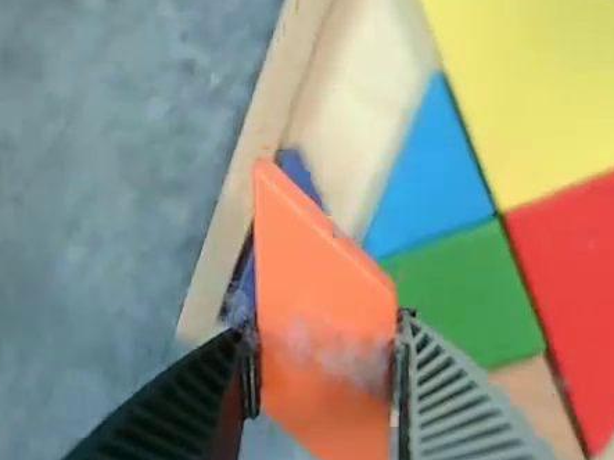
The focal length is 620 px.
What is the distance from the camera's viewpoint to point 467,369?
107 mm

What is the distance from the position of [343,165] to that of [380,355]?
4.8 cm

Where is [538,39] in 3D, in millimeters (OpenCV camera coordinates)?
(48, -39, 129)

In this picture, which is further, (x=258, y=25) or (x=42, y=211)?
(x=42, y=211)

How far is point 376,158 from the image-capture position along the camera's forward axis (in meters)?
0.149

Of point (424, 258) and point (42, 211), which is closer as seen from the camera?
point (424, 258)

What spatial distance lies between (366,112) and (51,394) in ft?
0.405

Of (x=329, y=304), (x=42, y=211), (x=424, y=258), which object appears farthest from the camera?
(x=42, y=211)

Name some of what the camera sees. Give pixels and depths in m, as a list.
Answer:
- wooden tray (272, 129): 0.144 m
- small blue triangle (428, 183): 0.142 m
- green square (470, 301): 0.148 m
- bare wooden strip (373, 87): 0.144 m
- yellow triangle (560, 60): 0.130 m

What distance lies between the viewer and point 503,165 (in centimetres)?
13.7

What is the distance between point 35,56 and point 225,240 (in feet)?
0.216

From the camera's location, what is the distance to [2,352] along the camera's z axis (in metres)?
0.184

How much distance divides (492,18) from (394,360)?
7.2 cm

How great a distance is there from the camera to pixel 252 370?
0.121m

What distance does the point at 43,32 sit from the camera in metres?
0.155

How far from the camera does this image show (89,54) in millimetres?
155

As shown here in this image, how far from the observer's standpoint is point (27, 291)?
0.177 meters

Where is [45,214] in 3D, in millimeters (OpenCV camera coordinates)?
(-70, -4, 169)
